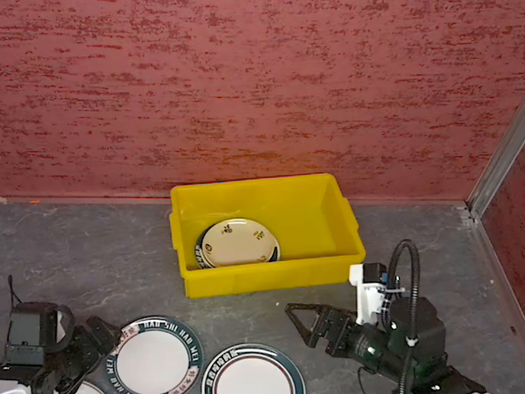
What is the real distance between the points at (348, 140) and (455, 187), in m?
0.320
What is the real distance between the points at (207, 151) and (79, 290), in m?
0.411
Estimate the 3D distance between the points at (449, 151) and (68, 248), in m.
0.880
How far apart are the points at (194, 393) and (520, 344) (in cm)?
66.7
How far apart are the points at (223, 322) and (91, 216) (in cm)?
41.9
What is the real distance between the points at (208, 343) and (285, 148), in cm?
46.5
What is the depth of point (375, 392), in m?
0.943
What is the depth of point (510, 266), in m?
1.174
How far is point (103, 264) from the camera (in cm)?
113.1
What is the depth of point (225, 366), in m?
0.962
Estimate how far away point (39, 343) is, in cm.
70.7
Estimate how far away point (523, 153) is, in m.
1.129
